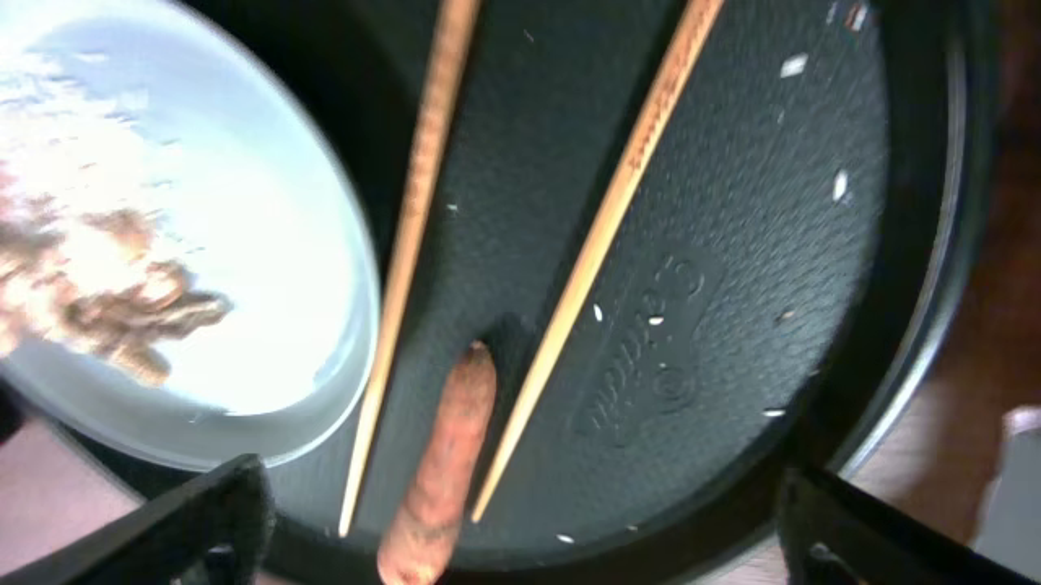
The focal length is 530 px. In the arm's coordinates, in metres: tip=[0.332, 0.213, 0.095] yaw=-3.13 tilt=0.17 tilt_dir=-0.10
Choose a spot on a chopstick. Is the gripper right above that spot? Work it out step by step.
Chopstick: at (555, 340)
Where the gripper would land: (564, 281)
Gap right in the image ≈ -0.002 m
Gap up in the image ≈ -0.024 m
Image right, in the arm's axes = (cos(yaw), sin(yaw)) = (cos(-3.13), sin(-3.13)) = (-1.000, -0.012)
Image up, in the arm's axes = (-sin(yaw), cos(yaw)) = (0.012, -1.000)
Move = gap right × image right + gap up × image up = -0.002 × (-1.000, -0.012) + (-0.024) × (0.012, -1.000) = (0.002, 0.024) m
Goal = tip + move = (0.332, 0.213) + (0.002, 0.024) = (0.334, 0.237) m
Length of the move = √(0.002² + 0.024²) = 0.024 m
Lined up (within 0.02 m)? 0.024 ≥ 0.02, so no
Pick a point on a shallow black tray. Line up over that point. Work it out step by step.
Shallow black tray: at (801, 283)
Where the gripper would land: (564, 281)
Gap right in the image ≈ 0.076 m
Gap up in the image ≈ 0.004 m
Image right, in the arm's axes = (cos(yaw), sin(yaw)) = (cos(-3.13), sin(-3.13)) = (-1.000, -0.012)
Image up, in the arm's axes = (-sin(yaw), cos(yaw)) = (0.012, -1.000)
Move = gap right × image right + gap up × image up = 0.076 × (-1.000, -0.012) + 0.004 × (0.012, -1.000) = (-0.076, -0.005) m
Goal = tip + move = (0.332, 0.213) + (-0.076, -0.005) = (0.256, 0.208) m
Length of the move = √((-0.076)² + (-0.005)²) = 0.076 m
Lined up before the move (within 0.02 m)? 0.076 ≥ 0.02, so no
